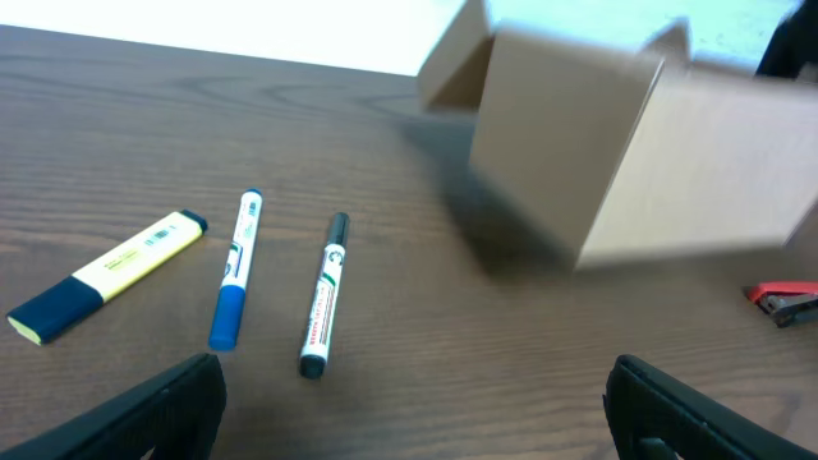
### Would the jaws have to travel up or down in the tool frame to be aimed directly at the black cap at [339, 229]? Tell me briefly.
Shift down.

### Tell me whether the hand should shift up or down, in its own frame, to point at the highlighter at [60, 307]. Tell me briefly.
It's down in the gripper's frame.

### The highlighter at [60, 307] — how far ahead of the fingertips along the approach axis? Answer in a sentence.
The fingertips would draw level with the highlighter at [60, 307] after a forward move of 11.1 centimetres.

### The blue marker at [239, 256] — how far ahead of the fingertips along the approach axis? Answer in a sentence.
The fingertips would draw level with the blue marker at [239, 256] after a forward move of 17.1 centimetres.

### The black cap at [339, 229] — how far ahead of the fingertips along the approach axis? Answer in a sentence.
The fingertips would draw level with the black cap at [339, 229] after a forward move of 21.8 centimetres.

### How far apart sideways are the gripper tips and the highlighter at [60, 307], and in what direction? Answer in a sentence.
The sideways correction needed to align the end effector with the highlighter at [60, 307] is 19.1 centimetres to the left.

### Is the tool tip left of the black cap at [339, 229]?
No.

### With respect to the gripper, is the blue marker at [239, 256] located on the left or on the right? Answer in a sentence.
Compared with the jaws, the blue marker at [239, 256] is off to the left.

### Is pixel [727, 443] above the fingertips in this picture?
No.

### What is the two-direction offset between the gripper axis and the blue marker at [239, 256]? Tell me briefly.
It's 11.6 centimetres to the left and 6.6 centimetres down.

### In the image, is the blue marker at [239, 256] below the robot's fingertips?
No.

